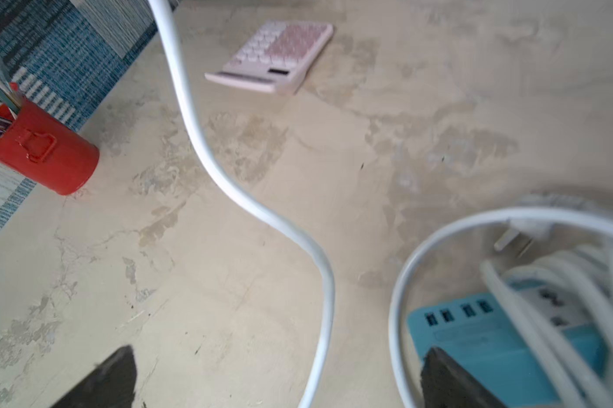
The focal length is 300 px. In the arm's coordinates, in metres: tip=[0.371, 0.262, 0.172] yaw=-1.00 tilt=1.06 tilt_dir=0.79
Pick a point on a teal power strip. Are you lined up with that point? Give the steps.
Teal power strip: at (500, 351)
Where the gripper would land if it went straight down: (356, 386)
Offset right in the picture ≈ 0.084 m
Offset up in the picture ≈ 0.013 m
Picture right, in the arm's axes = (cos(yaw), sin(yaw)) = (cos(-1.00), sin(-1.00)) = (0.540, -0.841)
Picture up, in the arm's axes = (-sin(yaw), cos(yaw)) = (0.841, 0.540)
Move = offset right · picture right + offset up · picture up = 0.084 · (0.540, -0.841) + 0.013 · (0.841, 0.540) = (0.056, -0.064) m
Goal = tip + move = (0.371, 0.262) + (0.056, -0.064) = (0.427, 0.198) m
Distance to move = √(0.056² + (-0.064)²) = 0.085 m
Lined up (within 0.02 m)? 0.085 ≥ 0.02, so no
